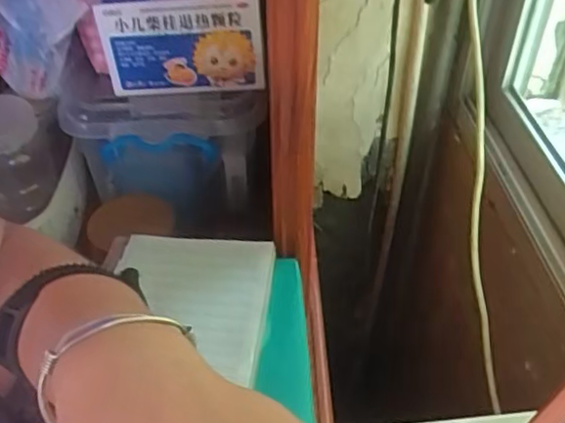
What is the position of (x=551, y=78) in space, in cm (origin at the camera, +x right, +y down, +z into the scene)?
(37.3, -18.4, 88.4)

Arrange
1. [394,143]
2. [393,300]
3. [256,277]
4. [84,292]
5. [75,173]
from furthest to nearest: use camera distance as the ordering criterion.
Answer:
1. [393,300]
2. [394,143]
3. [75,173]
4. [256,277]
5. [84,292]

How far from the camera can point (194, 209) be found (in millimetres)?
676

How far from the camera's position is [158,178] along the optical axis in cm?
66.1

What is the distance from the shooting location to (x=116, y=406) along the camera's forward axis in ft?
0.607

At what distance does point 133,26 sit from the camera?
0.550m

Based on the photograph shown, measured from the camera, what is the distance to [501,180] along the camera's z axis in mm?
782

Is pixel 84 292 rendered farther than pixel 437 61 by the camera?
No

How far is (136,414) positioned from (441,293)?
866 mm

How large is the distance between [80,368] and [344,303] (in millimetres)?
931

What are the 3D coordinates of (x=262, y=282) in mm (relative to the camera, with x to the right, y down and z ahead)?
(-17, 60, 523)

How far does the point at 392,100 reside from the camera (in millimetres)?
889

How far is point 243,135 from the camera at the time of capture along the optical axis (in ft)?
1.933

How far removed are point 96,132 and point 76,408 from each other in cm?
42.0

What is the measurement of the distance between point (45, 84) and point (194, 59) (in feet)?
0.482

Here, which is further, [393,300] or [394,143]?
[393,300]

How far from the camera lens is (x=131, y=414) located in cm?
18.0

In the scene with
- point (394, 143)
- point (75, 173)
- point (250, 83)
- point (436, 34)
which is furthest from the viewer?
point (394, 143)

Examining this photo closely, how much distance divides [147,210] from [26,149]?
127 mm

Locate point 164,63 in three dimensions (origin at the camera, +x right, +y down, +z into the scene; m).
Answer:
(-0.107, -0.134, 0.571)

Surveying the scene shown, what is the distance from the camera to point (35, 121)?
588mm

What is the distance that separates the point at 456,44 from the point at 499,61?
3.23 inches

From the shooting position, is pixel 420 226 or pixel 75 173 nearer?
pixel 75 173
